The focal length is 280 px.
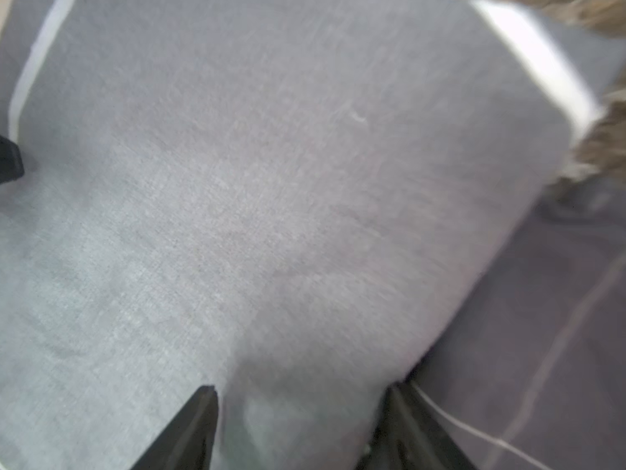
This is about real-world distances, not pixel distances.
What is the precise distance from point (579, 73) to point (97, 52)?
16.8cm

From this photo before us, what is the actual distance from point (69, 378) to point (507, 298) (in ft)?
0.558

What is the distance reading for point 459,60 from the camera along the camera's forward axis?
0.091 metres

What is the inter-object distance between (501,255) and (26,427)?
20.0 cm

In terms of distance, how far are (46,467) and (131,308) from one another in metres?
0.075

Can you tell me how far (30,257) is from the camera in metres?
0.117

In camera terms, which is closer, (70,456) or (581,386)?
(581,386)

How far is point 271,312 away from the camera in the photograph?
0.102m

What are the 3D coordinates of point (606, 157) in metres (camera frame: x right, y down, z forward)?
(0.108, -0.027, 0.111)

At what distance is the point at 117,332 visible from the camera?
0.110 metres

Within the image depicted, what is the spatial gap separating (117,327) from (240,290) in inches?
2.17

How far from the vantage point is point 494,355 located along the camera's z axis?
0.301ft

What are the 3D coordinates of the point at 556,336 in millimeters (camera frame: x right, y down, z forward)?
(74, 29, 90)

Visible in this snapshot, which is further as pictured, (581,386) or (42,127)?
(42,127)

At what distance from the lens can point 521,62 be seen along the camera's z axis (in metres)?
0.086

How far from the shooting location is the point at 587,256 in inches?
3.51

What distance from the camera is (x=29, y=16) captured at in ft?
0.369

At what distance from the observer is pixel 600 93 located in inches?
3.29

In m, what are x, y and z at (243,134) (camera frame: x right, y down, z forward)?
(-0.026, -0.034, 0.104)

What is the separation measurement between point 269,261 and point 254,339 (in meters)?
0.028
